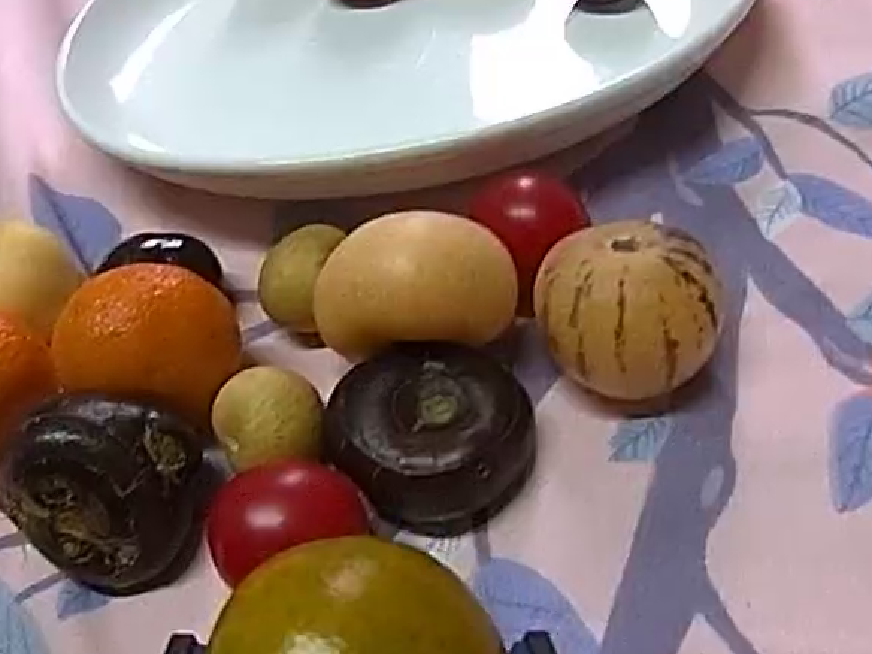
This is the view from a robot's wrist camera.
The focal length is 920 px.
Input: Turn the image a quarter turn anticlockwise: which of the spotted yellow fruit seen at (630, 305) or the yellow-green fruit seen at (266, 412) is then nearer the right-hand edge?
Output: The yellow-green fruit
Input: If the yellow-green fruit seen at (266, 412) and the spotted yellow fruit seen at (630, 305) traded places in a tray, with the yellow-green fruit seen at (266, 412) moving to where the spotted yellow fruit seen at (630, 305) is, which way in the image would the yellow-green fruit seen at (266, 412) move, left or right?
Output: Right
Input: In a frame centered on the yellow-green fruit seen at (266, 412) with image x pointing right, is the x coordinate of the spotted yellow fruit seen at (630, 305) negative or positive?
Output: Positive
